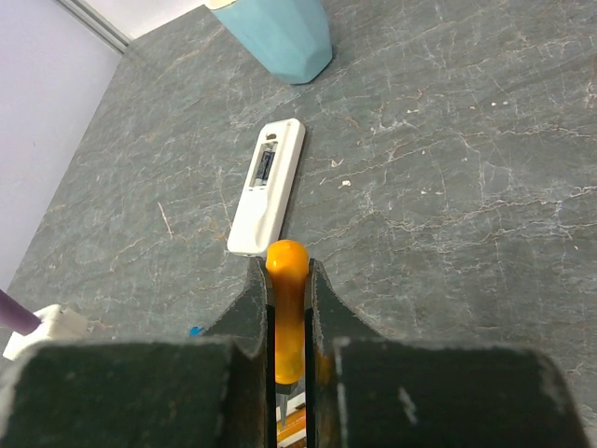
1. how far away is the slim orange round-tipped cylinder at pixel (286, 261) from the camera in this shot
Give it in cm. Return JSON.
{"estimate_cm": 12.3}
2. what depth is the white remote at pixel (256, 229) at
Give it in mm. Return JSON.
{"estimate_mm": 302}
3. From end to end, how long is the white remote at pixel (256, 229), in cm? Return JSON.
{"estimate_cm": 12.9}
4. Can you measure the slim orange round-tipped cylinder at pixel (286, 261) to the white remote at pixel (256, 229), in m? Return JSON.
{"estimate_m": 0.182}
